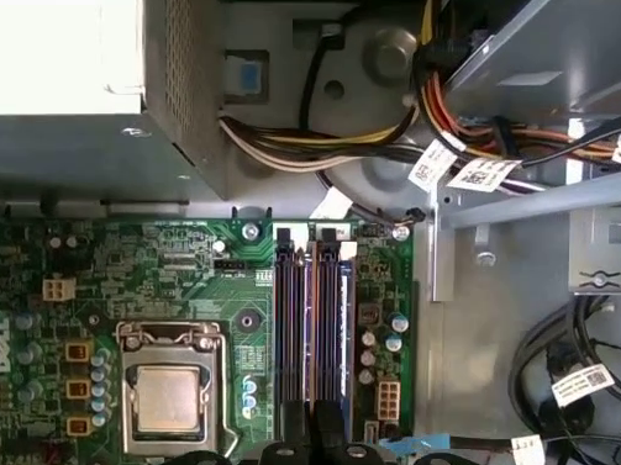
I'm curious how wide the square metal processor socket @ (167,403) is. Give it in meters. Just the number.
0.032
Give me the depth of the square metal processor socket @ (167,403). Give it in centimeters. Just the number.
23.6
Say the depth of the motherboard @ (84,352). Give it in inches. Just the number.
9.2
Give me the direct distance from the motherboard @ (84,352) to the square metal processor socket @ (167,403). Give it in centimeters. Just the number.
4.7
